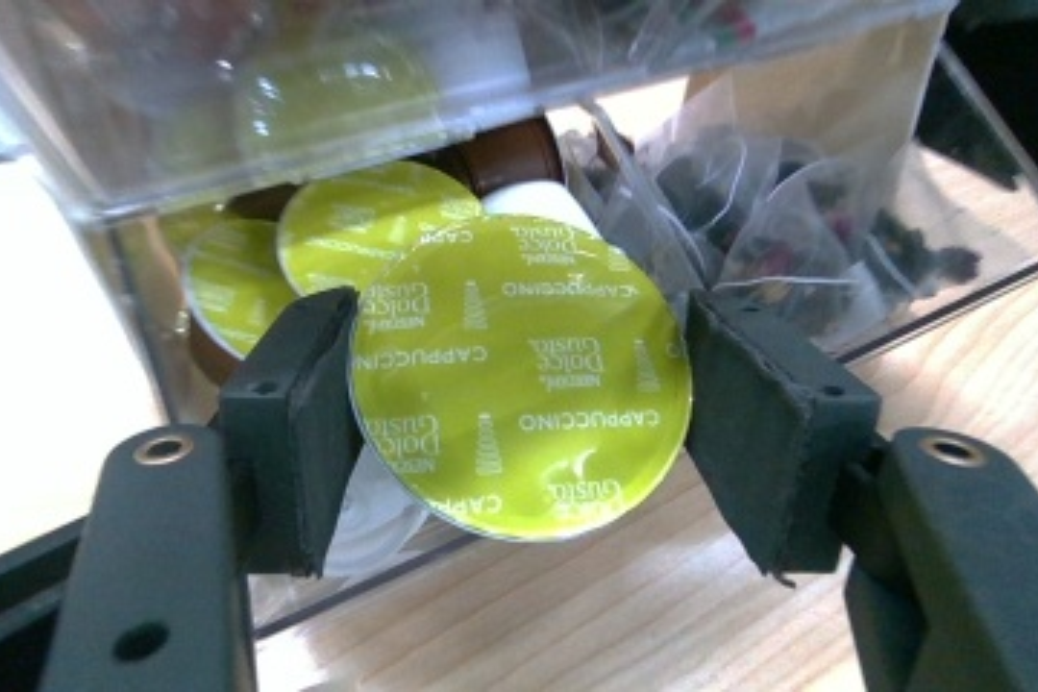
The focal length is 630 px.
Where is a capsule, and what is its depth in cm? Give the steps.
Location: (520, 379)
Edge pixels: (354, 367), (690, 387)
Span in pixels = sqrt((690 - 354)^2 + (387 - 367)^2) = 337 px
Physical span: about 5.2 cm
Depth = focal length * physical span / span in pixels = 630 * 5.2 / 337 = 9.7 cm
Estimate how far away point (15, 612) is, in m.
0.07
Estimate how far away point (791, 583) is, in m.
0.20
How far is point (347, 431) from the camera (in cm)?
9.6
